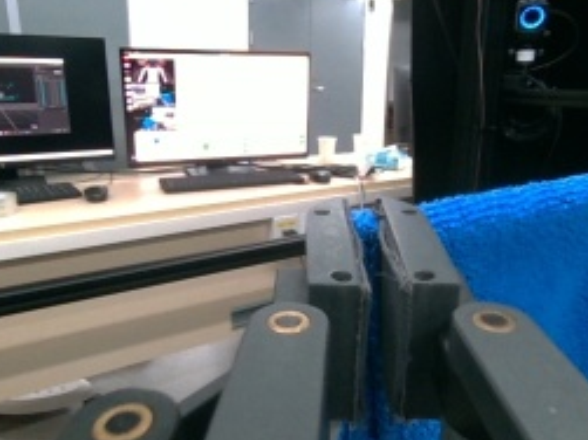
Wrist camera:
1. Identify whichever of the surface at (22, 373) and the surface at (5, 406) lies farther from the camera.
a: the surface at (5, 406) b: the surface at (22, 373)
a
2. Identify whichever of the surface at (3, 284) and the surface at (207, 19) lies farther from the camera.
a: the surface at (207, 19) b: the surface at (3, 284)
a
3. Identify whichever of the surface at (331, 78) and the desk at pixel (48, 218) lies farther from the camera.
a: the surface at (331, 78) b: the desk at pixel (48, 218)
a
